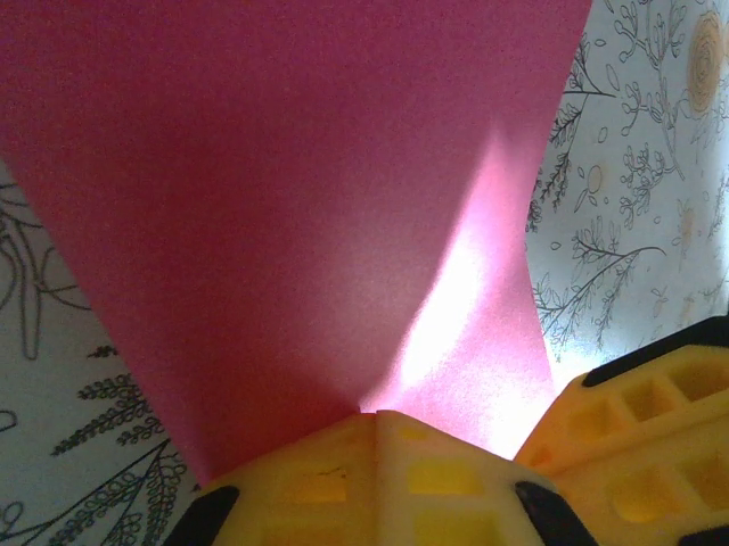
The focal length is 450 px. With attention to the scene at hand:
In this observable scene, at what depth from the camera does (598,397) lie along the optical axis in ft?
0.341

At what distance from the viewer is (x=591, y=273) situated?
14.8 cm

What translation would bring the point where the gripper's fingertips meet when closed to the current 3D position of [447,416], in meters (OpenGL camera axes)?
(0.018, -0.001, -0.017)

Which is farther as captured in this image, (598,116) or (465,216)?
(598,116)

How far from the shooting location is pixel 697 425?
0.086 meters

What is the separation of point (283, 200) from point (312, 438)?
1.66 inches

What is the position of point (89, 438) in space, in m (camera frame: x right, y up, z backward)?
(-0.039, -0.023, -0.061)

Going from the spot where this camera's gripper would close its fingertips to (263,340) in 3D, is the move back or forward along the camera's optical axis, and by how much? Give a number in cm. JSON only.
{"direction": "back", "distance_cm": 2.0}

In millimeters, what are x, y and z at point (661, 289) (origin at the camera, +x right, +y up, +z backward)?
(128, -7, -193)

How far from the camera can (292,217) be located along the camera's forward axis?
0.073 meters

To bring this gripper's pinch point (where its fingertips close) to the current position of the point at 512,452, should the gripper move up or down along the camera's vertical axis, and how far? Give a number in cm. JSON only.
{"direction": "down", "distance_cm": 1.9}

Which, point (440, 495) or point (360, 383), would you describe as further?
point (360, 383)

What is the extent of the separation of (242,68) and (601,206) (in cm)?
12.5

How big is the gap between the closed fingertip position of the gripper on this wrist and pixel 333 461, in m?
0.024

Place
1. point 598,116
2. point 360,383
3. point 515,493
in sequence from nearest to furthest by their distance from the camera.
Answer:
point 515,493 < point 360,383 < point 598,116

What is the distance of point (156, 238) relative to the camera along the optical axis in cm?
6.1

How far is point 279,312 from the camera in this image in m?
0.075

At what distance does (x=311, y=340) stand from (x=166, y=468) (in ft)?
0.099

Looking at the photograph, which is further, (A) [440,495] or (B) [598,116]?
(B) [598,116]

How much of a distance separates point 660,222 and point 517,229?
101mm

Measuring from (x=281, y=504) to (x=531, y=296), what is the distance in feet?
0.301

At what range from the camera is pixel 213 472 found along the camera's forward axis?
73 mm

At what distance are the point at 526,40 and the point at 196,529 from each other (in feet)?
0.389

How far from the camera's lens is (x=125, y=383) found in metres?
0.063

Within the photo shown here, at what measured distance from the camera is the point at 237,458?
7.5 centimetres

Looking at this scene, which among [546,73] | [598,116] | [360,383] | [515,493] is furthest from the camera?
[598,116]

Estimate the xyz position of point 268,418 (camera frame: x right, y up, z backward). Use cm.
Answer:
(-1.7, -2.5, -7.7)
